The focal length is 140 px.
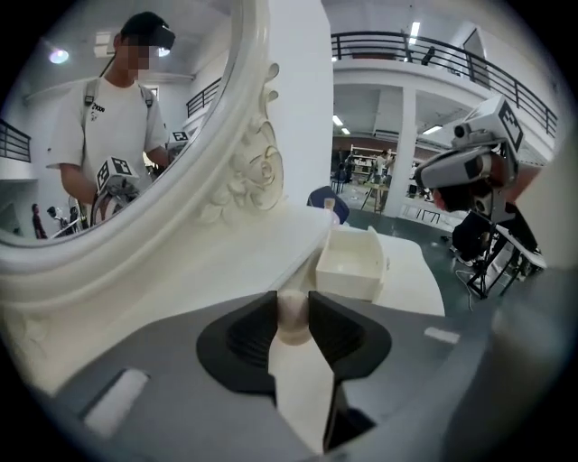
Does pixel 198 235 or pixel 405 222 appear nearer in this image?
pixel 198 235

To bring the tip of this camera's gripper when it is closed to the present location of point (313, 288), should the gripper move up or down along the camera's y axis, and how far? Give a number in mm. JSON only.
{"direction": "down", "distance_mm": 58}

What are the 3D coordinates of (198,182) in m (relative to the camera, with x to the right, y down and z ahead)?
(-0.112, -0.056, 0.143)

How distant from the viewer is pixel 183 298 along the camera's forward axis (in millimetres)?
124

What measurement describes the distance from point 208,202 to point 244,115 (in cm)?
14.4

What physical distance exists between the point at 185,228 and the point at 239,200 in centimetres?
10.0

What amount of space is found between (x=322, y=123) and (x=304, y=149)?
0.283m

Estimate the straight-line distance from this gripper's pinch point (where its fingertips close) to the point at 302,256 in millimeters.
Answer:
86

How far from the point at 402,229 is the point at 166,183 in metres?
2.840

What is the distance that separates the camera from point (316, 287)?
9.24 inches

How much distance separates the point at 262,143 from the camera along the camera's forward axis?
232mm

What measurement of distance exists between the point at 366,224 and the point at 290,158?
86.64 inches

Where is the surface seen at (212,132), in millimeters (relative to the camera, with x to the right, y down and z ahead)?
(-102, -127, 142)

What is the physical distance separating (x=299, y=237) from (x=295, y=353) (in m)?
0.177

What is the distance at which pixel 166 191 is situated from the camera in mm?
114

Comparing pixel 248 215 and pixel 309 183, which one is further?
pixel 309 183

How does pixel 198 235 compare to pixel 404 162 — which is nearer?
pixel 198 235

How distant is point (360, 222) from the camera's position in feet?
7.359

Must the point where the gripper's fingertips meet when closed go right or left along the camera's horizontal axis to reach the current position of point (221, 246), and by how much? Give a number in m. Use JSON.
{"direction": "left", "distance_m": 0.119}

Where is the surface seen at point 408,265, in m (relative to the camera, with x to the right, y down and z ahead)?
(0.299, 0.094, 0.278)

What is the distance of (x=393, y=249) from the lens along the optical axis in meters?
0.336

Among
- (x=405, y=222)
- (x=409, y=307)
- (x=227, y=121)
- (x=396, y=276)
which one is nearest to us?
(x=227, y=121)

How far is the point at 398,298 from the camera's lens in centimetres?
20.6

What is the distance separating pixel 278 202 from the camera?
32.4 cm

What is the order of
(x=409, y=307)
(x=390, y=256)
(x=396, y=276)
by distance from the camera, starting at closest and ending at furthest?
(x=409, y=307), (x=396, y=276), (x=390, y=256)

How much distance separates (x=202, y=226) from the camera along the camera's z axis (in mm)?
175

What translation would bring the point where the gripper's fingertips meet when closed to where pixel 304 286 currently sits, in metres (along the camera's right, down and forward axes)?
(0.018, 0.056, 0.137)
